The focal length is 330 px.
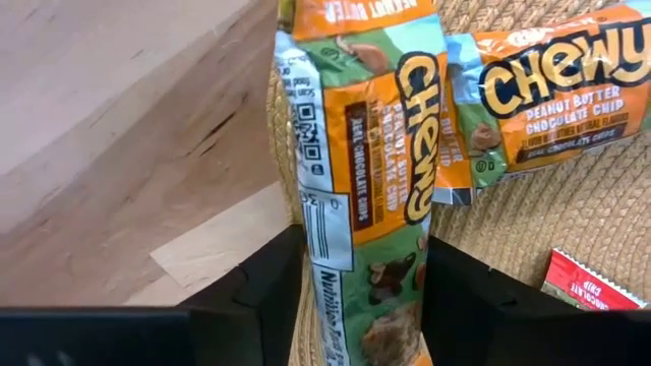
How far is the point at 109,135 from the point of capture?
0.098 metres

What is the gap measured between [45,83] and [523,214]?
0.152m

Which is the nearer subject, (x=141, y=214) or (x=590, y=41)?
(x=590, y=41)

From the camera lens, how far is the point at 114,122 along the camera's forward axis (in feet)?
0.315

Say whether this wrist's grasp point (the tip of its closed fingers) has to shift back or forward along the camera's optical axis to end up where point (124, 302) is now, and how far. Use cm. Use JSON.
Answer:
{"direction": "forward", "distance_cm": 2.0}

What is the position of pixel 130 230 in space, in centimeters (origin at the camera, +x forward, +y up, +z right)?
(11.5, -1.6, -7.0)

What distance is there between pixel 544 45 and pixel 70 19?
0.116 metres

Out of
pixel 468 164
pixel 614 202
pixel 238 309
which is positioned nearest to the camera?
pixel 238 309

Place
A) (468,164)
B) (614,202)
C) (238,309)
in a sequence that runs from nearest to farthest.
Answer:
(238,309), (468,164), (614,202)

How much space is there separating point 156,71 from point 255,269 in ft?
0.203

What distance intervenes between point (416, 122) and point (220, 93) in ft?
0.185

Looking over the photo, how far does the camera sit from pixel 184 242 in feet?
0.385

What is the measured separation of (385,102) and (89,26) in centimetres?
8.1

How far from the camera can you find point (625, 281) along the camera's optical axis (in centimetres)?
12.4

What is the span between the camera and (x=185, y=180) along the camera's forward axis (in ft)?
0.345

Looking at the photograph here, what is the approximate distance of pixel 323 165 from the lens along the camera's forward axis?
2.60 inches

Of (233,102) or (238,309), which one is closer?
(238,309)

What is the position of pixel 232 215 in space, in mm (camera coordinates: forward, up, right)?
(110, -10, -32)

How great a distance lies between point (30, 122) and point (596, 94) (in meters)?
0.151

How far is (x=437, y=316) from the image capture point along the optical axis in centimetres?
7.9

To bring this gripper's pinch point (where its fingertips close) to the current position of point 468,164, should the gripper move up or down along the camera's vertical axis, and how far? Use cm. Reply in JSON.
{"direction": "up", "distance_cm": 2.4}

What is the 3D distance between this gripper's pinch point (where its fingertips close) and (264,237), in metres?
0.032

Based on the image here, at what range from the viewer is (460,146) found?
0.079 m

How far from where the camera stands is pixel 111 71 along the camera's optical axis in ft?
0.295

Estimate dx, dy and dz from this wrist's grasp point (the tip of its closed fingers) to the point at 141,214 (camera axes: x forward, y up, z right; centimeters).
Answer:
(0.2, 0.9, -7.4)

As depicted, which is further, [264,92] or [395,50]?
[264,92]

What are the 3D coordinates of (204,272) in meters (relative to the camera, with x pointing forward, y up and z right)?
(0.122, -0.032, -0.046)
